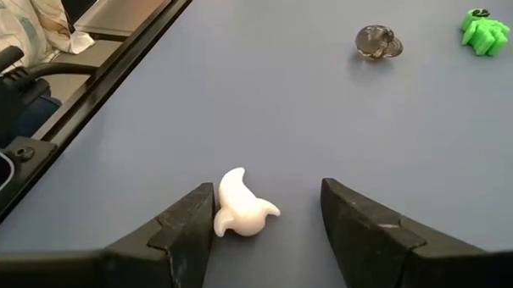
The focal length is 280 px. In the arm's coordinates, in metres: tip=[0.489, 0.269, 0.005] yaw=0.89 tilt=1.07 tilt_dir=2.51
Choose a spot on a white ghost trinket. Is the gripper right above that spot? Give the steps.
White ghost trinket: pixel (243, 203)
Where the gripper would land: (265, 199)
Error right in the picture ≈ -0.008 m
Error up in the picture ≈ -0.006 m
Picture right, in the arm's axes = (cos(yaw), sin(yaw)) = (cos(0.89), sin(0.89)) = (0.629, 0.777)
Picture up, in the arm's axes = (-sin(yaw), cos(yaw)) = (-0.777, 0.629)
Move = error right × picture right + error up × picture up = -0.008 × (0.629, 0.777) + (-0.006) × (-0.777, 0.629) = (0.000, -0.010) m
New position = tip + move = (0.489, 0.269) + (0.000, -0.010) = (0.489, 0.259) m
Distance to move = √(0.000² + (-0.010)²) = 0.010 m
Lined up (within 0.02 m)? 0.010 < 0.02, so yes
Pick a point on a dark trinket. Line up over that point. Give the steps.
Dark trinket: pixel (377, 41)
Where the gripper would land: (265, 199)
Error right in the picture ≈ 0.069 m
Error up in the picture ≈ 0.091 m
Picture right, in the arm's axes = (cos(yaw), sin(yaw)) = (cos(0.89), sin(0.89)) = (0.629, 0.777)
Picture up, in the arm's axes = (-sin(yaw), cos(yaw)) = (-0.777, 0.629)
Move = error right × picture right + error up × picture up = 0.069 × (0.629, 0.777) + 0.091 × (-0.777, 0.629) = (-0.027, 0.111) m
New position = tip + move = (0.489, 0.269) + (-0.027, 0.111) = (0.462, 0.380) m
Distance to move = √((-0.027)² + 0.111²) = 0.114 m
Already lined up (within 0.02 m)? 0.114 ≥ 0.02, so no
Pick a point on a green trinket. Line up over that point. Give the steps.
Green trinket: pixel (483, 30)
Where the gripper would land: (265, 199)
Error right in the picture ≈ 0.132 m
Error up in the picture ≈ 0.098 m
Picture right, in the arm's axes = (cos(yaw), sin(yaw)) = (cos(0.89), sin(0.89)) = (0.629, 0.777)
Picture up, in the arm's axes = (-sin(yaw), cos(yaw)) = (-0.777, 0.629)
Move = error right × picture right + error up × picture up = 0.132 × (0.629, 0.777) + 0.098 × (-0.777, 0.629) = (0.007, 0.164) m
New position = tip + move = (0.489, 0.269) + (0.007, 0.164) = (0.496, 0.433) m
Distance to move = √(0.007² + 0.164²) = 0.164 m
Already lined up (within 0.02 m)? 0.164 ≥ 0.02, so no
